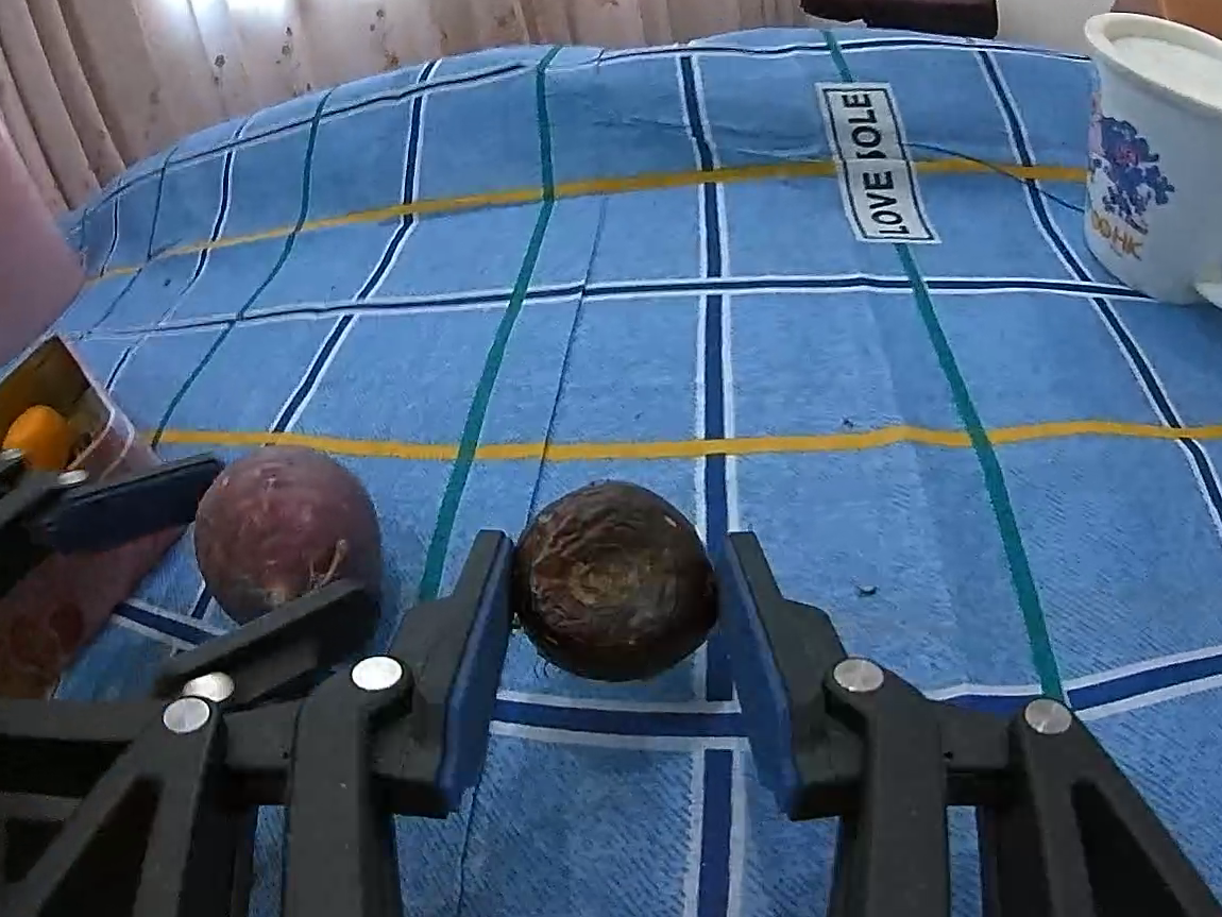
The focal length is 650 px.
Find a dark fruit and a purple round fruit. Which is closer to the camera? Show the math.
Dark fruit: at (615, 580), depth ≈ 11.0 cm
Purple round fruit: at (286, 548), depth ≈ 13.3 cm
Depths: 11.0 < 13.3
Closer: dark fruit
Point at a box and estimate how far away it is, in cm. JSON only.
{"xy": [122, 451], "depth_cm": 16.5}
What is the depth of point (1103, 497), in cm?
13.7
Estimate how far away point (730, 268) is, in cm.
24.3
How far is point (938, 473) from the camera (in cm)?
15.5
